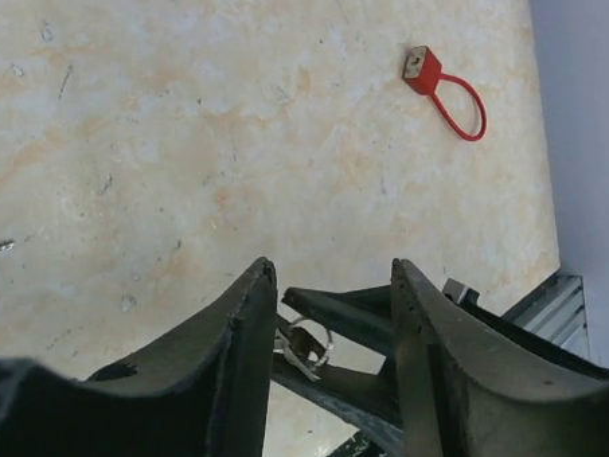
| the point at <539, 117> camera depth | 0.668 m. |
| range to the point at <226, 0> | 0.334 m. |
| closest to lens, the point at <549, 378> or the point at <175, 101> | The point at <549, 378>. |
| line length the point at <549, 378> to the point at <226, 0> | 0.324 m. |
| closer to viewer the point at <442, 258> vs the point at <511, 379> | The point at <511, 379>. |
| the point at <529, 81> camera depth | 0.645 m. |
